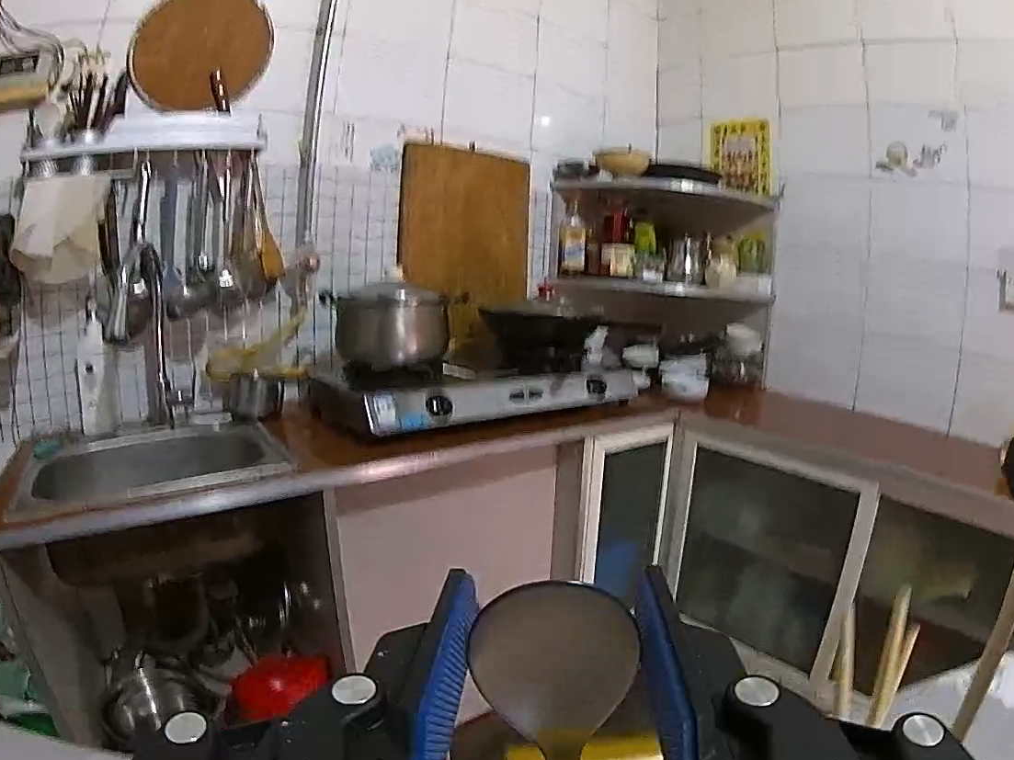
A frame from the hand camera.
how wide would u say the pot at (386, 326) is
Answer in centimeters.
The pot at (386, 326): about 17.0 centimeters.
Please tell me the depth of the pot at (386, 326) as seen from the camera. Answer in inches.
Depth: 42.4 inches.
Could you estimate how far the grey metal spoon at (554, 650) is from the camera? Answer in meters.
It's about 0.106 meters away.
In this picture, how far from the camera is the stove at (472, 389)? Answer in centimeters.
Close to 110.1 centimeters.
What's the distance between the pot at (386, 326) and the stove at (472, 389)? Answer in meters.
I get 0.215 meters.
